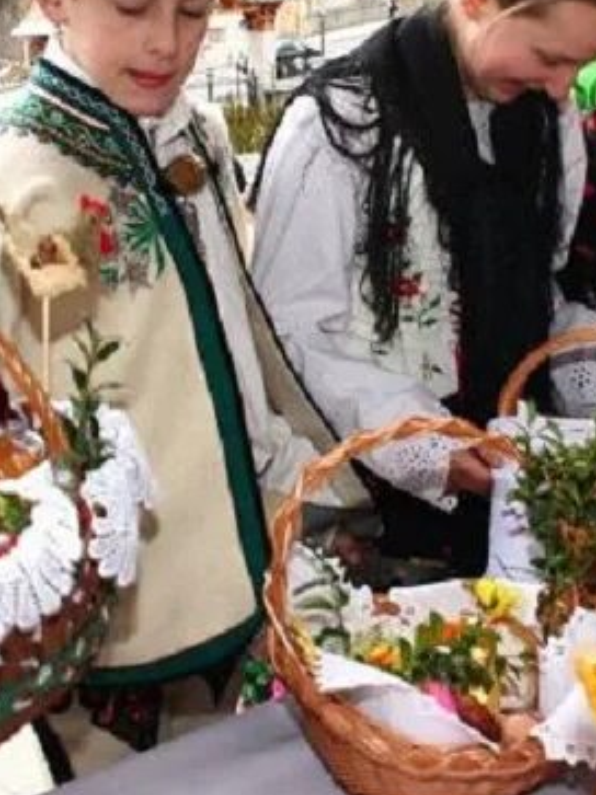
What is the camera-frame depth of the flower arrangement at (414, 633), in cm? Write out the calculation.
Opposite edges: (292, 620), (538, 666)
Actual size parallel to the image plane ≈ 20.8 cm
Apparent size = √((538 - 292)² + (666 - 620)²) = 250 px
Focal length ≈ 1470 px
Depth = focal length × actual size / apparent size = 1470 × 20.8 / 250 = 122.3 cm
